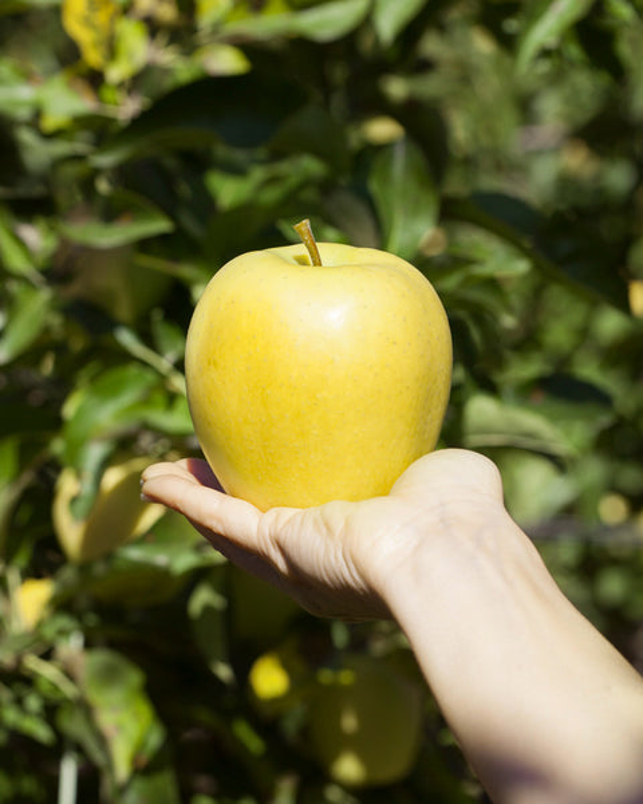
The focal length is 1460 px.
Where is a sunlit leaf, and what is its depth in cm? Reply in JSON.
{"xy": [121, 710], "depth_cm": 59.2}
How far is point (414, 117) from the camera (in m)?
0.67
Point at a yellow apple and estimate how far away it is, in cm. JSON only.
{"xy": [316, 371], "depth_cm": 45.7}
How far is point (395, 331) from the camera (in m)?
0.46
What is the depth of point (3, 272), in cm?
61.1
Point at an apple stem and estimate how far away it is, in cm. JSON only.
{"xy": [308, 240], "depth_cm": 46.9}
